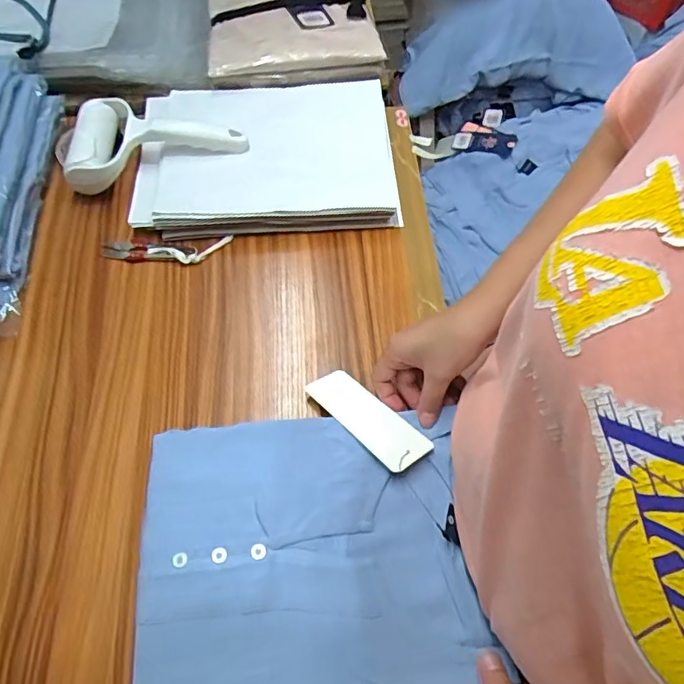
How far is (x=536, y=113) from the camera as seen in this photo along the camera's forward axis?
3.718 feet

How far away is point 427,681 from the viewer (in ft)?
1.185

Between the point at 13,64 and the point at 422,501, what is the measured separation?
63.6cm

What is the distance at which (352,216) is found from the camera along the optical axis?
1.868 ft

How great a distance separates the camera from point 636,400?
0.606ft

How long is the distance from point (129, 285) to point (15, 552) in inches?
10.47

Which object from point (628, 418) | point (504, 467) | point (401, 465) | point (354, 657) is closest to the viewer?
point (628, 418)

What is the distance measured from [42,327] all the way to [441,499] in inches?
16.24

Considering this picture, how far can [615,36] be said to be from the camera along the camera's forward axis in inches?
39.66

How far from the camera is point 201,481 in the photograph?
1.366 feet

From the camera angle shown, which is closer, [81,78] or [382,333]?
[382,333]

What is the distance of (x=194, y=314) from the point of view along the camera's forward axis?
53.7 centimetres

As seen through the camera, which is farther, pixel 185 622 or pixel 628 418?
pixel 185 622

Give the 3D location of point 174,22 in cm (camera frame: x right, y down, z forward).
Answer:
(-21.7, -41.3, 68.3)

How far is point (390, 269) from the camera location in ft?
1.855

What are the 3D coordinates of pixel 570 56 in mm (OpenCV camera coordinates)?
(443, -554, 1024)

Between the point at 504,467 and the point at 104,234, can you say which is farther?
the point at 104,234

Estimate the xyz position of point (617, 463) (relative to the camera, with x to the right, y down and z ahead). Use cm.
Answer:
(9.8, 4.3, 18.8)

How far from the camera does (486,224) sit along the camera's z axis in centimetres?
102.0

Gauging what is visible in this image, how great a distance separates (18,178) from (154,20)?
0.948 feet

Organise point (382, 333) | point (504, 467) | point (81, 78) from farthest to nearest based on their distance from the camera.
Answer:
point (81, 78) > point (382, 333) > point (504, 467)

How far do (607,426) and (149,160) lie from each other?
0.580 meters

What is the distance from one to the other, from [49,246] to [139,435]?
9.88 inches
